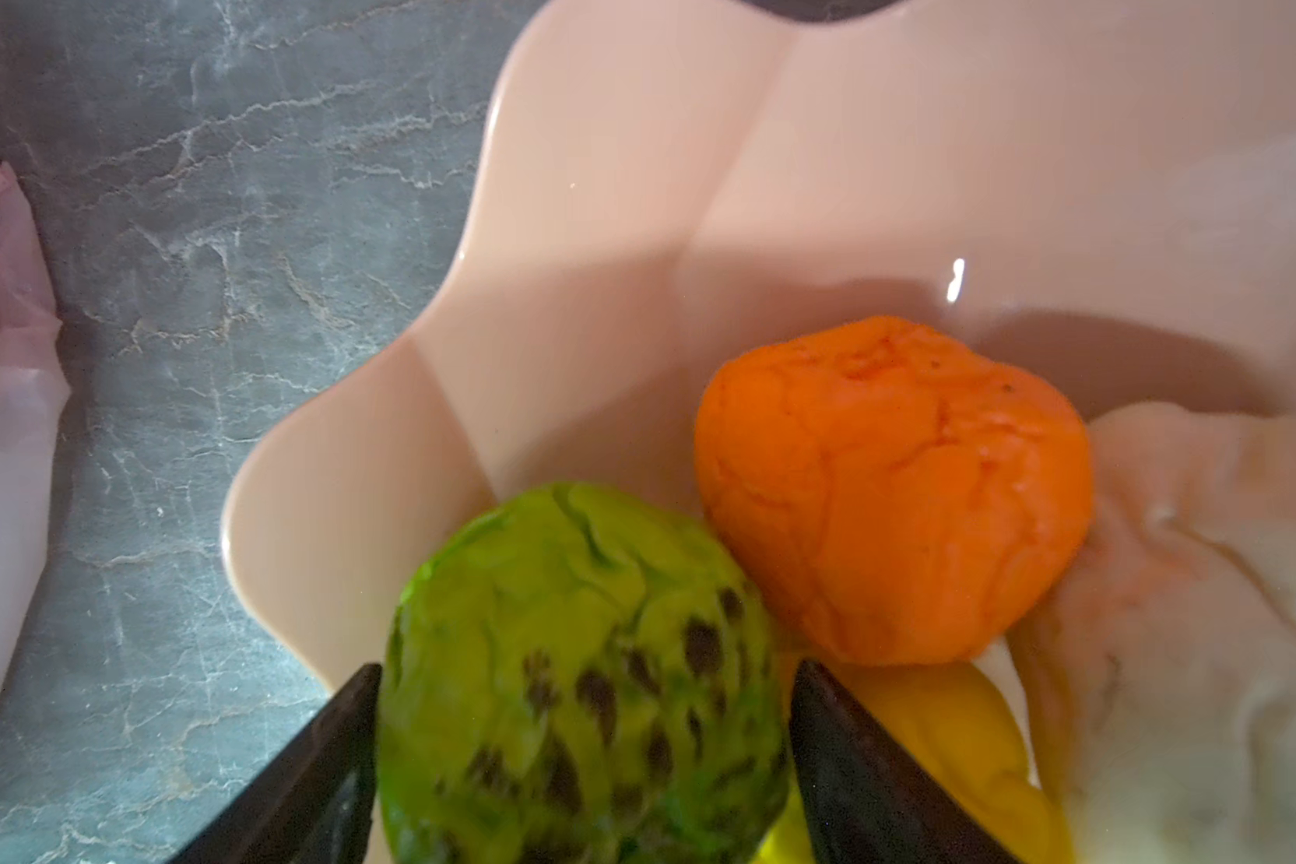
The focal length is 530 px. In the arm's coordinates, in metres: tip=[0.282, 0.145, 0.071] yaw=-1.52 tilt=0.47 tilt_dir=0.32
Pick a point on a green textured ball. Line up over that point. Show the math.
Green textured ball: at (555, 592)
Going straight down, the gripper lands at: (576, 699)
Offset right in the image ≈ -0.001 m
Offset up in the image ≈ 0.023 m
Image right, in the arm's axes = (cos(yaw), sin(yaw)) = (cos(-1.52), sin(-1.52)) = (0.051, -0.999)
Image up, in the arm's axes = (-sin(yaw), cos(yaw)) = (0.999, 0.051)
Move = offset right × image right + offset up × image up = -0.001 × (0.051, -0.999) + 0.023 × (0.999, 0.051) = (0.023, 0.002) m
Target = tip + move = (0.282, 0.145) + (0.023, 0.002) = (0.305, 0.147) m
Distance to move = √(0.023² + 0.002²) = 0.023 m
Lined up before the move (within 0.02 m)? 0.023 ≥ 0.02, so no
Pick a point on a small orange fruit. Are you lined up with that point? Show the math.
Small orange fruit: at (892, 487)
Going straight down, the gripper lands at: (576, 699)
Offset right in the image ≈ 0.053 m
Offset up in the image ≈ 0.036 m
Image right, in the arm's axes = (cos(yaw), sin(yaw)) = (cos(-1.52), sin(-1.52)) = (0.051, -0.999)
Image up, in the arm's axes = (-sin(yaw), cos(yaw)) = (0.999, 0.051)
Move = offset right × image right + offset up × image up = 0.053 × (0.051, -0.999) + 0.036 × (0.999, 0.051) = (0.039, -0.051) m
Target = tip + move = (0.282, 0.145) + (0.039, -0.051) = (0.321, 0.094) m
Distance to move = √(0.039² + (-0.051)²) = 0.064 m
Lined up (within 0.02 m)? 0.064 ≥ 0.02, so no
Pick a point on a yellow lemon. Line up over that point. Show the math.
Yellow lemon: at (978, 746)
Going straight down, the gripper lands at: (576, 699)
Offset right in the image ≈ 0.070 m
Offset up in the image ≈ -0.007 m
Image right, in the arm's axes = (cos(yaw), sin(yaw)) = (cos(-1.52), sin(-1.52)) = (0.051, -0.999)
Image up, in the arm's axes = (-sin(yaw), cos(yaw)) = (0.999, 0.051)
Move = offset right × image right + offset up × image up = 0.070 × (0.051, -0.999) + (-0.007) × (0.999, 0.051) = (-0.003, -0.070) m
Target = tip + move = (0.282, 0.145) + (-0.003, -0.070) = (0.279, 0.075) m
Distance to move = √((-0.003)² + (-0.070)²) = 0.070 m
Lined up before the move (within 0.02 m)? 0.070 ≥ 0.02, so no
